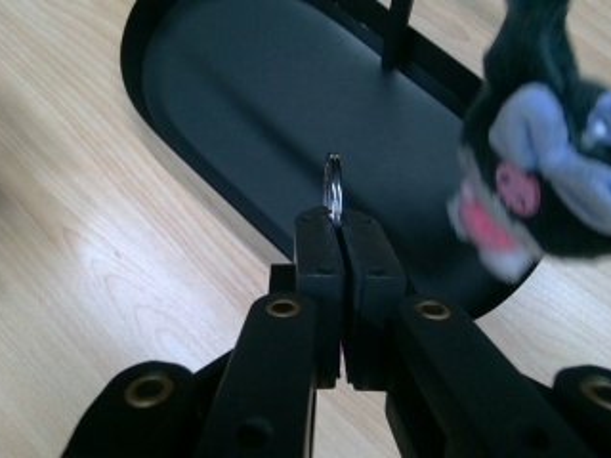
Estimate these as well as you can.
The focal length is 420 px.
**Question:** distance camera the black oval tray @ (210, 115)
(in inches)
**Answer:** Looks like 11.1 inches.

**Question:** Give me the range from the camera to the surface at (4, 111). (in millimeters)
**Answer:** It's roughly 297 millimeters from the lens.

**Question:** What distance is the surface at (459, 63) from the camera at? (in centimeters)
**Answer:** Maybe 24.5 centimeters.

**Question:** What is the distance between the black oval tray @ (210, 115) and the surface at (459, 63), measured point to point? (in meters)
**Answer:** Straight line: 0.161 meters.

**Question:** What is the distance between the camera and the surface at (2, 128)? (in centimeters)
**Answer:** 29.5 centimeters, roughly.

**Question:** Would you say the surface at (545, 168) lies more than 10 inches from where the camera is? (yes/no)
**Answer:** No

